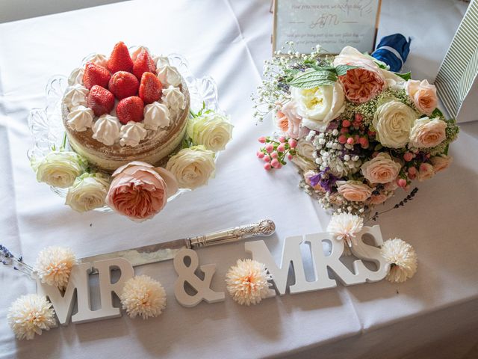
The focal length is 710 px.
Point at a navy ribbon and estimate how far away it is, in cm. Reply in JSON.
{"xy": [393, 51], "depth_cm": 102.3}
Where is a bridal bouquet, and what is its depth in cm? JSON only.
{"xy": [351, 128], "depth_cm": 88.2}
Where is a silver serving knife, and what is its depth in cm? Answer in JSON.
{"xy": [187, 243], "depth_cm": 89.8}
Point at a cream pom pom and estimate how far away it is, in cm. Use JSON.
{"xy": [30, 315], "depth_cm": 82.8}
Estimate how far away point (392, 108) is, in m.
0.84
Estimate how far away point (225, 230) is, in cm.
90.9
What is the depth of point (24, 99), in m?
1.04
